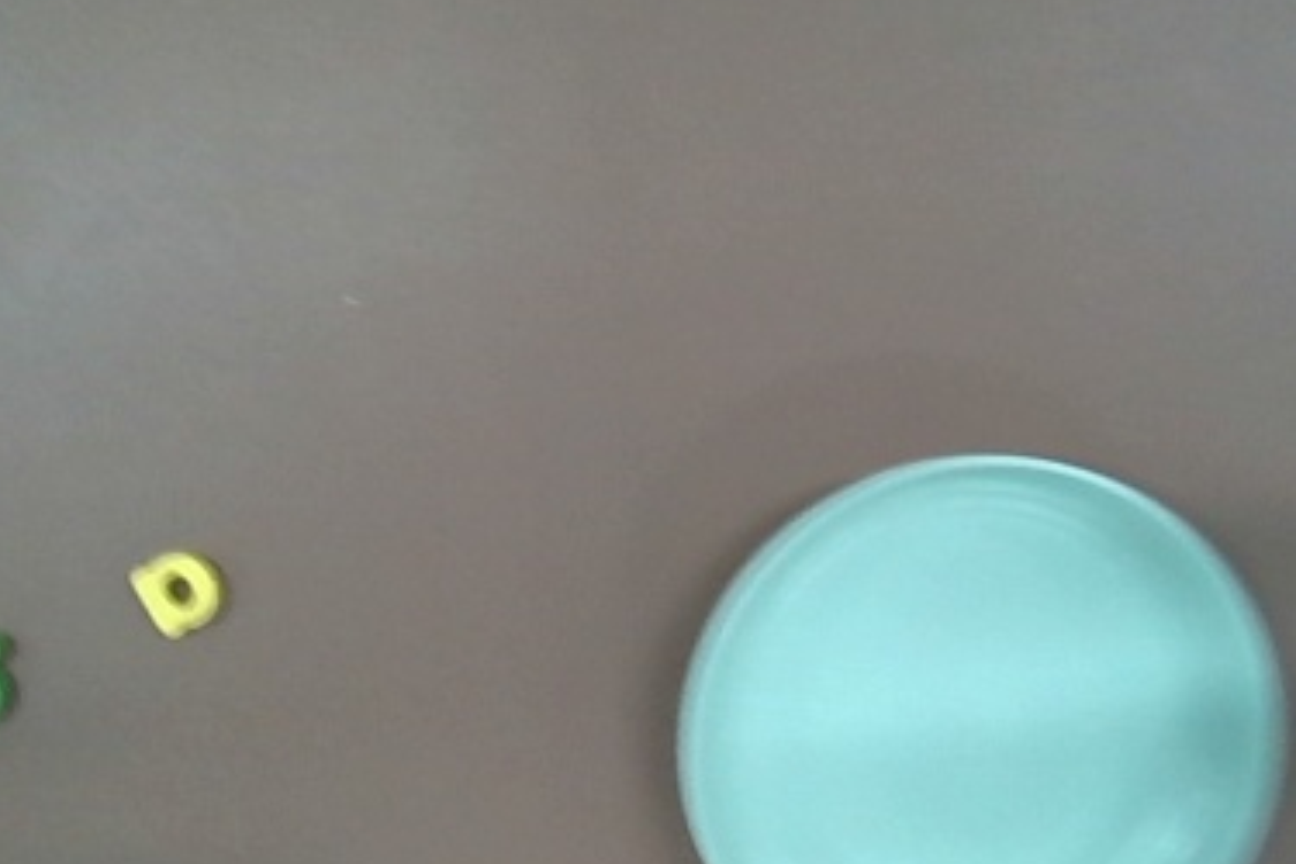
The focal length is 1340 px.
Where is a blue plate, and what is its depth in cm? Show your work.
Location: (979, 734)
Endpoints: (679, 741), (1283, 741)
Size in pixels = 1283 − 679 = 604 px
True size ≈ 20.3 cm
Depth = focal length × true size / size in pixels = 1340 × 20.3 / 604 = 45.0 cm
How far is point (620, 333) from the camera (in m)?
0.447
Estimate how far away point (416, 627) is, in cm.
46.4
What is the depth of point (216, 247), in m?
0.441
